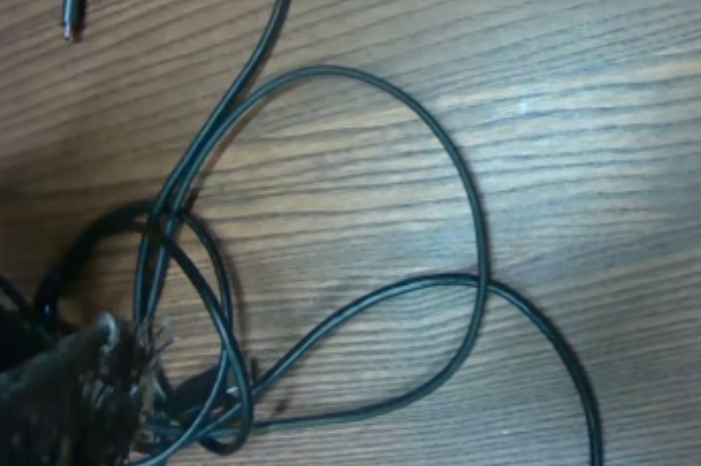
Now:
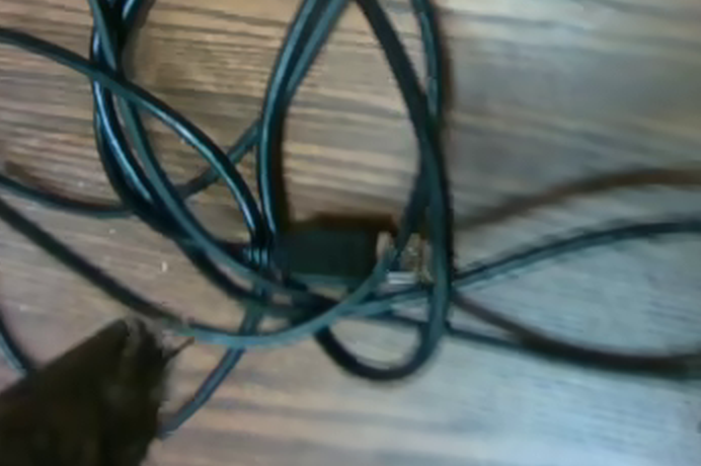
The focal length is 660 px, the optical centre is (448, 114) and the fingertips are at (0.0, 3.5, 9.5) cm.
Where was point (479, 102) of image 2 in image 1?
[260, 285]
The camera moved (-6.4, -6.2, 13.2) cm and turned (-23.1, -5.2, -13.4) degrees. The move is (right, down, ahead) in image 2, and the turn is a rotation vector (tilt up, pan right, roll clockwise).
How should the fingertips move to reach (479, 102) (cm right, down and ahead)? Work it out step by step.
Match in image 1: (260, 285)
Lens distortion: small
Without the rotation = (260, 285) rotated by (23.1, 5.2, 13.4) degrees = (322, -24)
Parallax in x = 322 - 479 = -157 px
Pixels from centre = 322 - 448 = -126 px
Depth = (focal length * move right - pixels from centre * move ahead) / parallax = (660 * (-6.4) - (-126) * 13.2) / (-157) = (-4224 - (-1663.2)) / (-157) = -2560.8 / (-157) = 16.3 cm
Right of the camera = (x - centre x) * depth / focal length = (479 - 448) * 16.3 / 660 = 0.8 cm
Down from the camera = (y - centre y) * depth / focal length = (102 - 114) * 16.3 / 660 = -0.3 cm
From the fingertips = (right, down, depth) - fingertips = (0.8, -0.3, 16.3) - (0.0, 3.5, 9.5) = (0.8, -3.8, 6.8) cm
Would the fingertips close on that exact spot? no
